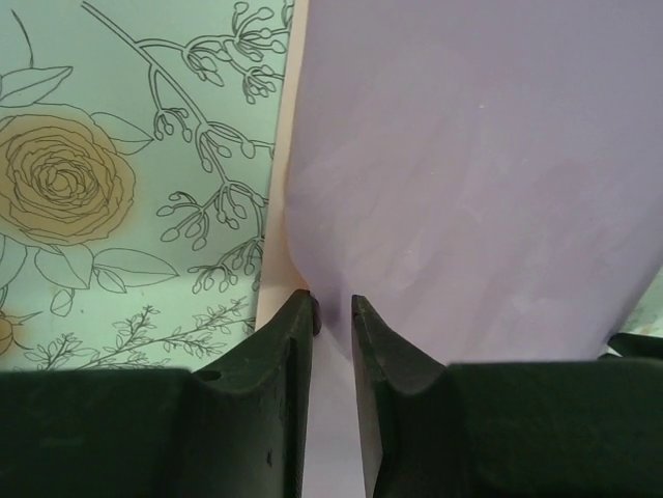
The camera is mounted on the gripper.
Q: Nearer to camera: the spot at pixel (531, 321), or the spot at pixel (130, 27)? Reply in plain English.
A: The spot at pixel (130, 27) is nearer the lens.
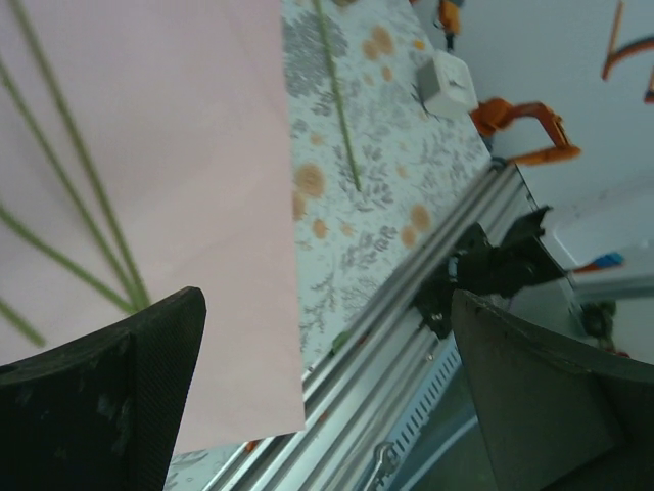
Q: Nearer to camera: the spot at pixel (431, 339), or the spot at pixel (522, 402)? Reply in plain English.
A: The spot at pixel (522, 402) is nearer the lens.
